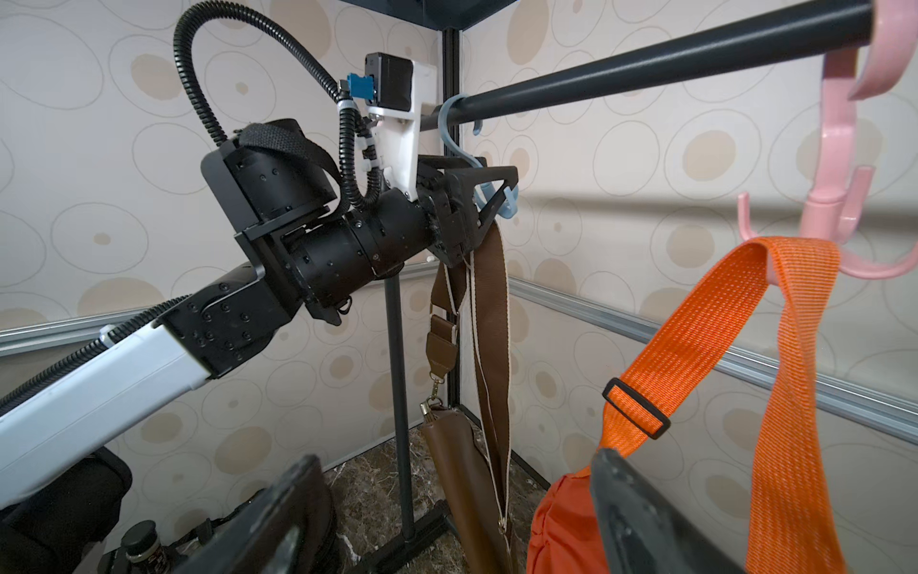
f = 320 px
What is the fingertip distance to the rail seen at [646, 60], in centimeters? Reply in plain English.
The distance from the fingertips to the rail seen at [646, 60] is 19.3 centimeters.
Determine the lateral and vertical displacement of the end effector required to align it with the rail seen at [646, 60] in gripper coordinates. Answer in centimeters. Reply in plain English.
The alignment correction needed for the rail seen at [646, 60] in the tool frame is 9.3 centimeters right and 11.0 centimeters up.
